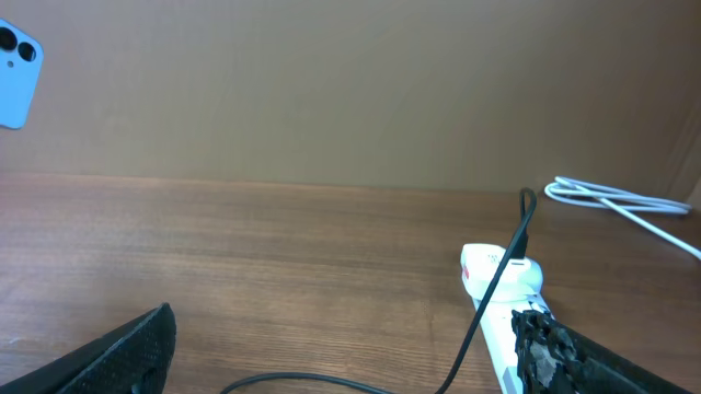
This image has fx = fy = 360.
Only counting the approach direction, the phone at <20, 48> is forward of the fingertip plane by 19.6 cm.
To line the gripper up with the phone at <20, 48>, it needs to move 23.1 cm left.
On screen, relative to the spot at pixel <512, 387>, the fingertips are higher.
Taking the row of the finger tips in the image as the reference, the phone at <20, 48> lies above it.
